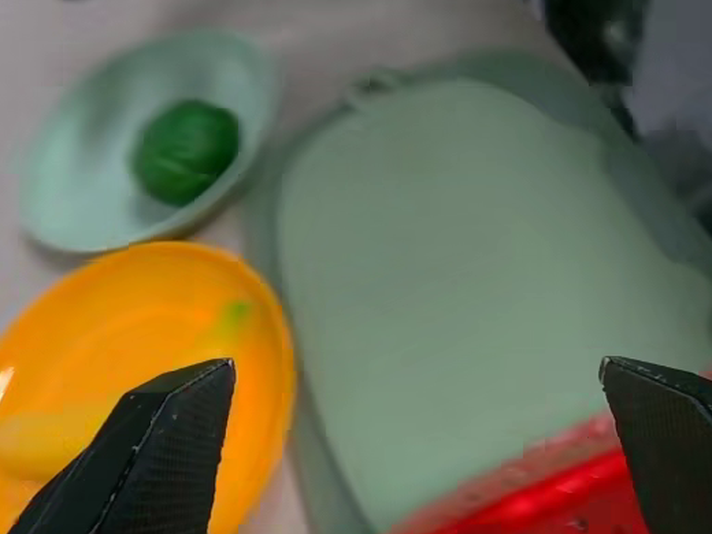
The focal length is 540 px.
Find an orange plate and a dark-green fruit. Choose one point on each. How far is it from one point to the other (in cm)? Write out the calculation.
Orange plate: at (118, 323), depth ≈ 30.7 cm
Dark-green fruit: at (188, 143), depth ≈ 30.9 cm
Difference in the image plane ≈ 11.2 cm
Depth difference = 30.9 − 30.7 = 0.2 cm
Total distance = √(difference in the image plane² + depth difference²) = √(11.2² + 0.2²) = 11.2 cm
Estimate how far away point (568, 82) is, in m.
0.298
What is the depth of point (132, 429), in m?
0.069
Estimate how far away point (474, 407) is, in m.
0.229
